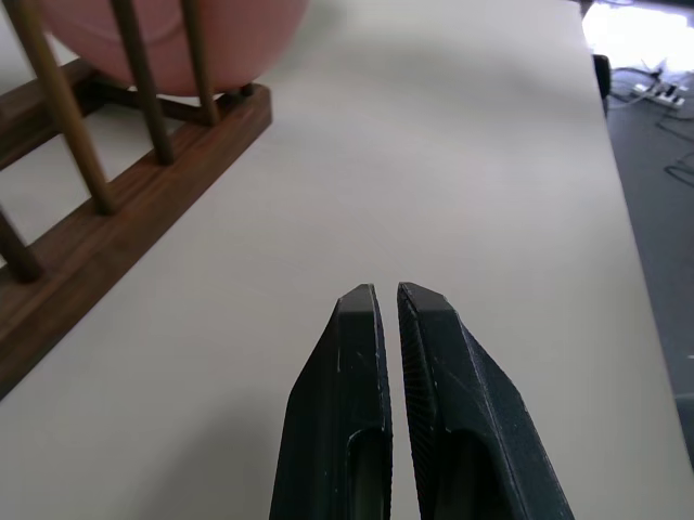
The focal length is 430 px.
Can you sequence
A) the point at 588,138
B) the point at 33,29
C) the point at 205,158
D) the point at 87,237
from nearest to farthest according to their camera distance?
1. the point at 33,29
2. the point at 87,237
3. the point at 205,158
4. the point at 588,138

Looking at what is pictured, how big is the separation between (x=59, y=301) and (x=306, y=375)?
118 millimetres

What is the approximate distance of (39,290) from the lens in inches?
5.57

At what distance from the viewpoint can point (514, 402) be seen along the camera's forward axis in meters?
0.065

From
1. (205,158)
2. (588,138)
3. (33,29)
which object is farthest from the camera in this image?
(588,138)

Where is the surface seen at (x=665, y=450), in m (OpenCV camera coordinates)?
(0.105, 0.062, 0.139)

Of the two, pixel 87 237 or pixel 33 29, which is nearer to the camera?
pixel 33 29

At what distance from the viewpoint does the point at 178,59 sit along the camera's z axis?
0.665 feet

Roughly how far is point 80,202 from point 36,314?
3.18 inches

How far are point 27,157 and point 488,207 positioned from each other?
0.784ft

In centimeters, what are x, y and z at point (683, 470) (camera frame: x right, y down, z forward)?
(10.7, 6.7, 13.4)

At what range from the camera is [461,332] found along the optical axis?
7.4cm

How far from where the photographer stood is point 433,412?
0.202ft

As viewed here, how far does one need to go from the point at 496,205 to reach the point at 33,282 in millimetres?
201

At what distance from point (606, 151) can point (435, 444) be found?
0.271 m

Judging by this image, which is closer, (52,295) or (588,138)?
(52,295)

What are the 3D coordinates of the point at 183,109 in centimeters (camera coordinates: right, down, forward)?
(-8.7, -8.1, 22.7)

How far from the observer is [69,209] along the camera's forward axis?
196 millimetres

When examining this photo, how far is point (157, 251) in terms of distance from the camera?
0.596 ft

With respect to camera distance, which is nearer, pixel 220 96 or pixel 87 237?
pixel 87 237

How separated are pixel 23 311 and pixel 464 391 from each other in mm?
142

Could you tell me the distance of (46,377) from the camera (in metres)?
0.140

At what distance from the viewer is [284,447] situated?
0.198 feet
